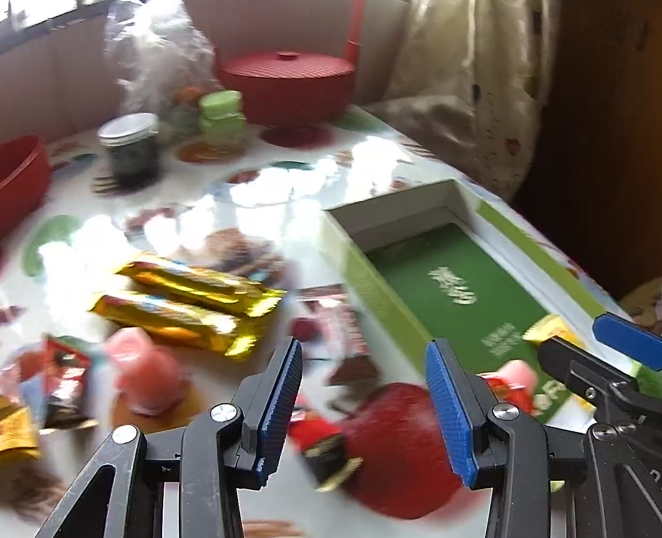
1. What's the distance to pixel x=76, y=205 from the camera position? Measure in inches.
Maybe 12.0 inches.
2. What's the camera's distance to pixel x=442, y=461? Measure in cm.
Close to 16.9 centimetres.
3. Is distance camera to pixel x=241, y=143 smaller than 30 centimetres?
No
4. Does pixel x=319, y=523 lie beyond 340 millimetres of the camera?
No
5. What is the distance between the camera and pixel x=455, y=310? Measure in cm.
About 24.5 centimetres.
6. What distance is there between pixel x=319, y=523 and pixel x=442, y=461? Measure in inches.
~3.1 inches
